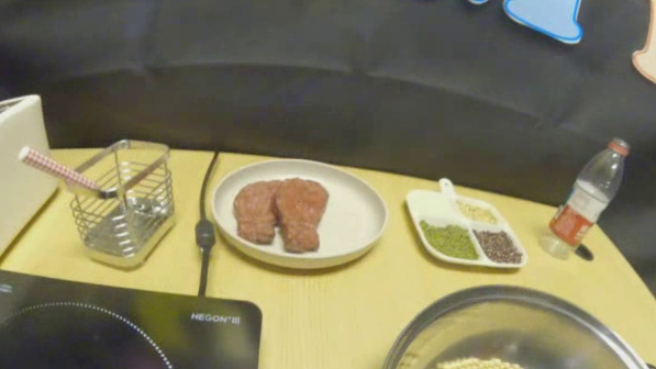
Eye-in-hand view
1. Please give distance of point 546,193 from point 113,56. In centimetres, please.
82.7 cm
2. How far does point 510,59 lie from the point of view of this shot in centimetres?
47.0 cm
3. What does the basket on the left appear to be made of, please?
Metal wire
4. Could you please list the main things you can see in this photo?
There is a wire basket, a black cooktop, a plate with two reddish-brown pieces that look like meat, a divided dish, a bottle and a round metal-rimmed container on a table.
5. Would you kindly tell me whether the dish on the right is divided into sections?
Yes, it is divided.
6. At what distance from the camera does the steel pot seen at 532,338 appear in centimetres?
25.9 cm
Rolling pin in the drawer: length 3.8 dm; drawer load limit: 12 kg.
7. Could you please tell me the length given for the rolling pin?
3.8 dm
